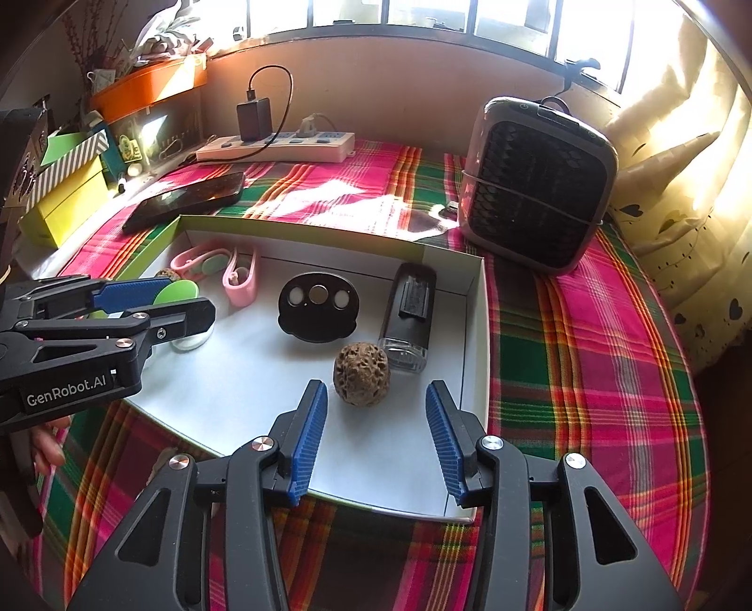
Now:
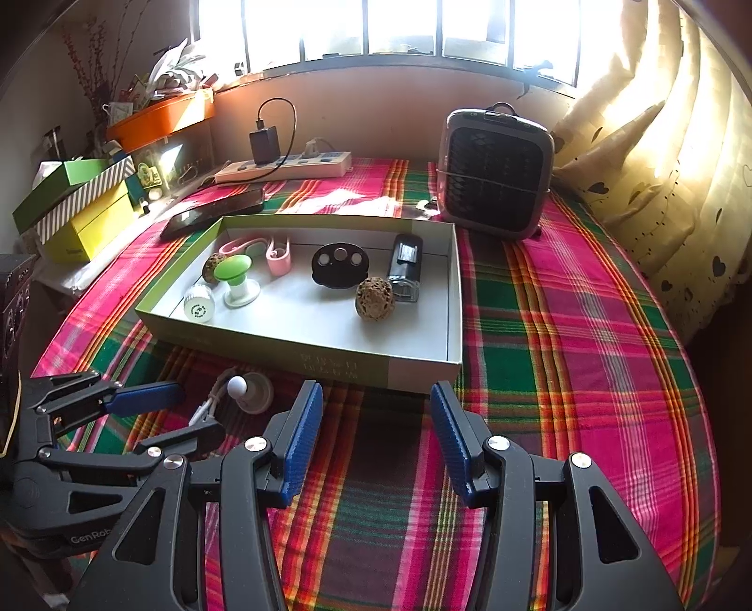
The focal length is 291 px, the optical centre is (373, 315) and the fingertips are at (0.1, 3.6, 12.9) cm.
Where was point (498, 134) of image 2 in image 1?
[553, 138]
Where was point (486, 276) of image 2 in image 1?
[513, 330]
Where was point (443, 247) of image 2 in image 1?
[463, 285]
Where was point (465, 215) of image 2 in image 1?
[494, 238]
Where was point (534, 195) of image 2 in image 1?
[586, 226]
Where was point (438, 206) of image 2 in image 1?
[458, 217]
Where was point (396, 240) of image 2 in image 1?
[400, 272]
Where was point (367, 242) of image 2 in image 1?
[361, 266]
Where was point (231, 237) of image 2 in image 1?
[190, 242]
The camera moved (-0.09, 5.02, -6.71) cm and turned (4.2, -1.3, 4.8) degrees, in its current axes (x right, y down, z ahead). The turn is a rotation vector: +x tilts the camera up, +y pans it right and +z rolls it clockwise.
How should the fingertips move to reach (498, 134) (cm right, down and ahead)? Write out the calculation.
Same point in image 1: (553, 138)
Lens distortion: too large to triangulate
Depth ~ 21.3 cm
Right of the camera ~ 11.6 cm
Down from the camera ~ -16.9 cm
From the fingertips = (right, down, depth) - fingertips = (11.6, -16.9, 21.3) - (0.1, 3.6, 12.9) = (11.5, -20.5, 8.4) cm
Between the fingers? no
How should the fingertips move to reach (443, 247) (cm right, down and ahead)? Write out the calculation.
Same point in image 1: (463, 285)
Lens distortion: small
Corrected for the turn = (463, 285) rotated by (-4.2, 1.3, -4.8) degrees = (468, 299)
Parallax in y = 299 - 247 = 52 px
Pixels from centre = 299 - 315 = -16 px
Depth = (focal length * move down - pixels from centre * move ahead) / parallax = (291 * 5.02 - (-16) * (-6.71)) / 52 = (1460.82 - 107.36) / 52 = 1353.46 / 52 = 26.0 cm
Right of the camera ~ 6.5 cm
Down from the camera ~ -6.3 cm
From the fingertips = (right, down, depth) - fingertips = (6.5, -6.3, 26.0) - (0.1, 3.6, 12.9) = (6.4, -9.9, 13.1) cm
Between the fingers? no
